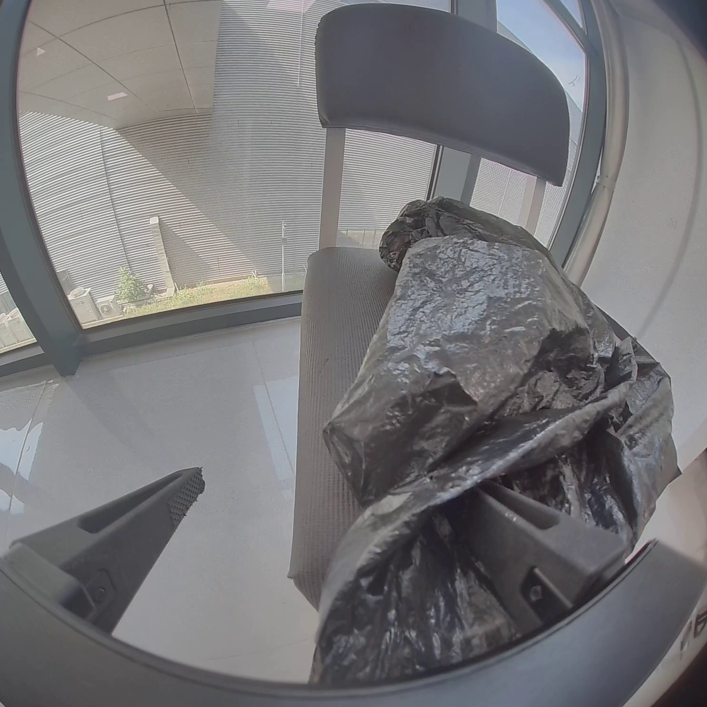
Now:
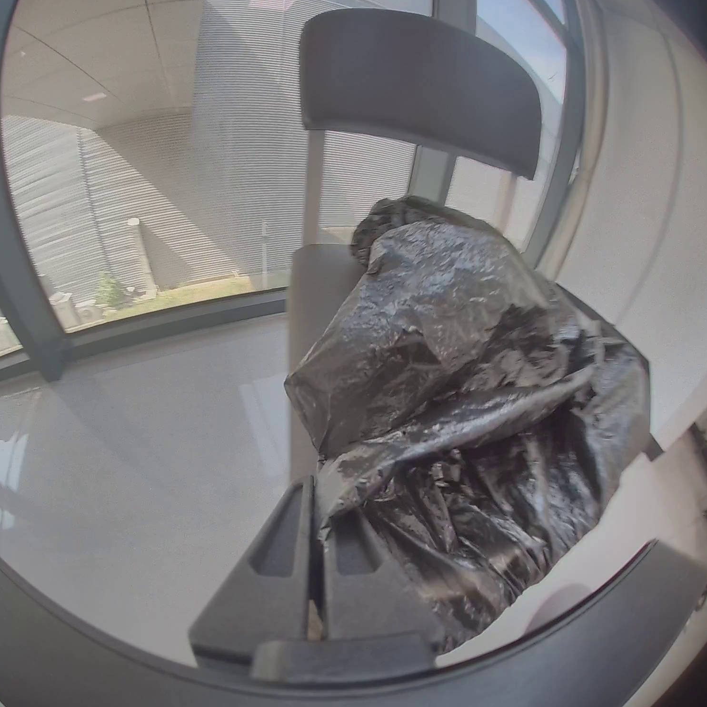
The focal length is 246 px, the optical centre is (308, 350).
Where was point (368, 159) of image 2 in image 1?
[389, 160]
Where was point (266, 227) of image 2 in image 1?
[285, 228]
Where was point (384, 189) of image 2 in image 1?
[404, 189]
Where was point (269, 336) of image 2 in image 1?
[285, 339]
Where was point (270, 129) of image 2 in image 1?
[290, 129]
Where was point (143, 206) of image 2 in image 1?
[163, 205]
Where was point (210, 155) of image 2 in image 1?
[229, 155]
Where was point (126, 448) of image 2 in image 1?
[138, 444]
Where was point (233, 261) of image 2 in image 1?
[251, 263]
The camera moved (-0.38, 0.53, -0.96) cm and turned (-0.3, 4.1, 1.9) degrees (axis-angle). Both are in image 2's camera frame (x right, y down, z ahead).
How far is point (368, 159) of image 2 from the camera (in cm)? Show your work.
Match in image 1: (389, 160)
Lens distortion: too large to triangulate
Estimated depth ≈ 76.6 cm
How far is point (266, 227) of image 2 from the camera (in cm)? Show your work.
Match in image 1: (285, 228)
Lens distortion: too large to triangulate
Estimated depth ≈ 80.9 cm
